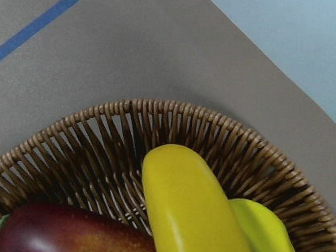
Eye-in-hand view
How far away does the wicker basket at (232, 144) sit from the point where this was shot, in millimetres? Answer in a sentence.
The wicker basket at (232, 144) is at a depth of 226 mm.
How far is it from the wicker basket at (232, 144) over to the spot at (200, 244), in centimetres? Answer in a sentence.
Measured in 3D, the distance from the wicker basket at (232, 144) to the spot at (200, 244) is 8.9 cm.
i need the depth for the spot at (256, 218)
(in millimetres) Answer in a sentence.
The depth of the spot at (256, 218) is 191 mm.
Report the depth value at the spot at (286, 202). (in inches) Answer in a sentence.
From the lens, the spot at (286, 202) is about 8.5 in away.
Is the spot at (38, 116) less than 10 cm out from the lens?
no
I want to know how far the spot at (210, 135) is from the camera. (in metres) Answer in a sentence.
The spot at (210, 135) sits 0.226 m from the camera.
